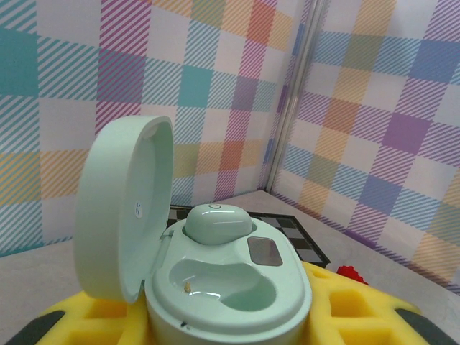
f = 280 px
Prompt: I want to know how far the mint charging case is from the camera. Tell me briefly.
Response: It's roughly 0.068 m from the lens.

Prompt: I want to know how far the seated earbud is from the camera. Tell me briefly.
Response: It's roughly 0.083 m from the lens.

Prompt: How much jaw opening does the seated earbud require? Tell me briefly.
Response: About 0.013 m, judging by the image.

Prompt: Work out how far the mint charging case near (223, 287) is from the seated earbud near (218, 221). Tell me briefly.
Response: About 0.020 m.

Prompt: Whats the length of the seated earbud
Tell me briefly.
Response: I'd put the seated earbud at 0.021 m.

